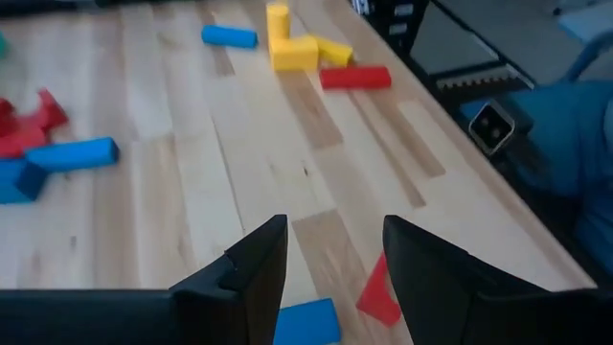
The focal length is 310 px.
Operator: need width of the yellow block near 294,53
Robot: 3.8 cm
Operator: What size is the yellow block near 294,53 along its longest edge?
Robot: 6.2 cm
